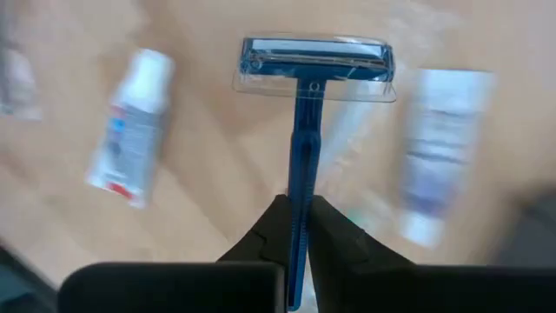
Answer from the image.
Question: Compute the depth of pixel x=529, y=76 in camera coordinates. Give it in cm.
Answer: 15.1 centimetres

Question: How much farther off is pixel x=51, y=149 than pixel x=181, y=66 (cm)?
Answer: 2.3 centimetres

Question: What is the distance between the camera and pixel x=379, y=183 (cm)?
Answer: 18.0 centimetres

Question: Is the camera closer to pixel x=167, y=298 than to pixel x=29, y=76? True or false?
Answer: true

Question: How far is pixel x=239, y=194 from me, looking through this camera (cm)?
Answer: 18.7 centimetres

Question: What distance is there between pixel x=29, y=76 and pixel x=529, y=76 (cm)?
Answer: 27.8 centimetres

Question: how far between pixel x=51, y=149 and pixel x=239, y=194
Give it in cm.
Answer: 12.3 centimetres

